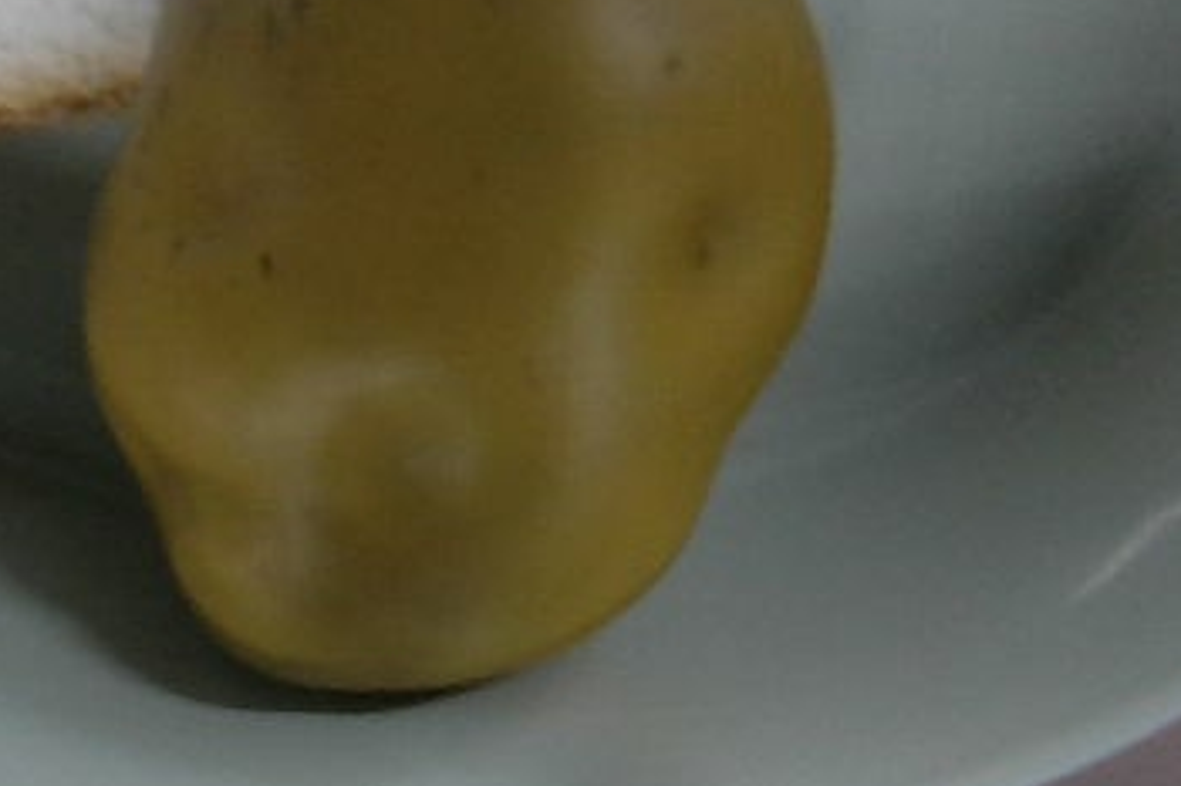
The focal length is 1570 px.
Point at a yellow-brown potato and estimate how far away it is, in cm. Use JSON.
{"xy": [460, 234], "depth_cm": 12.5}
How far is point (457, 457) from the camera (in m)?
0.129
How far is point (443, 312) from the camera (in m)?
0.126
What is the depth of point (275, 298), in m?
0.128
